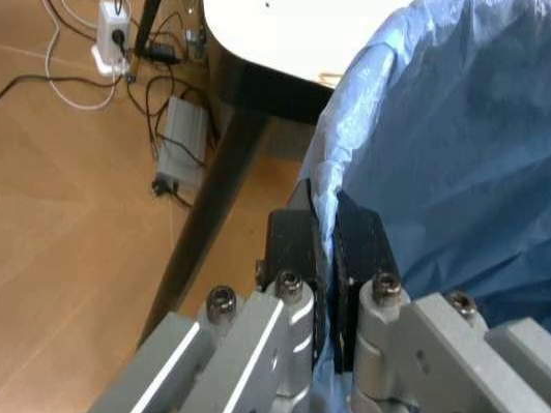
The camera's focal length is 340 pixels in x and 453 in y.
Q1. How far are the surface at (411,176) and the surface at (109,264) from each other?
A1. 850 millimetres

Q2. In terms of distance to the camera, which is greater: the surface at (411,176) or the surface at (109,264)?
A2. the surface at (109,264)

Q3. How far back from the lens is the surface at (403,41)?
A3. 141 millimetres

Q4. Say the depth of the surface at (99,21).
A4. 1043 millimetres

